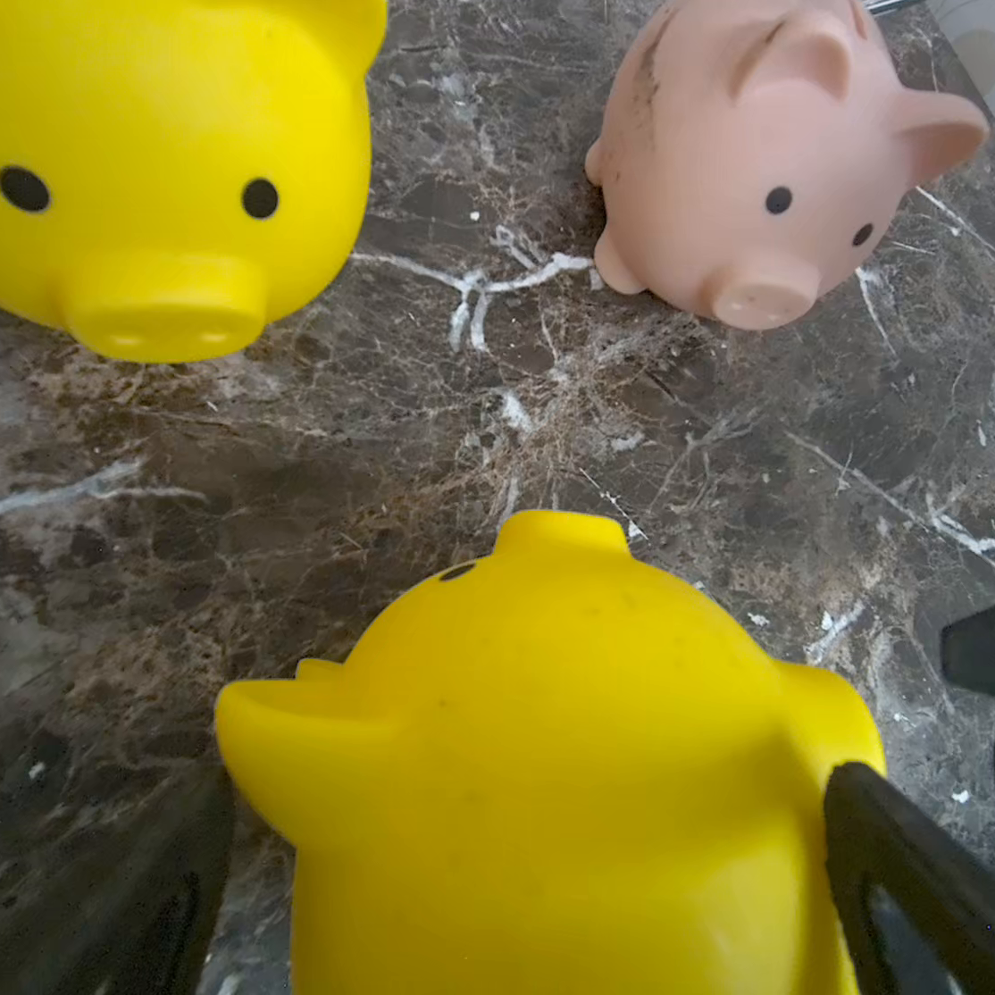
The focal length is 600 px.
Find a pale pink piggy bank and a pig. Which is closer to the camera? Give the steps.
Pale pink piggy bank: pixel (755, 163), depth ≈ 18.0 cm
Pig: pixel (99, 99), depth ≈ 9.7 cm
Depths: 9.7 < 18.0
Answer: pig
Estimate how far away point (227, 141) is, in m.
0.11
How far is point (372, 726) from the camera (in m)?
0.09
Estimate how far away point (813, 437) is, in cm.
27.5
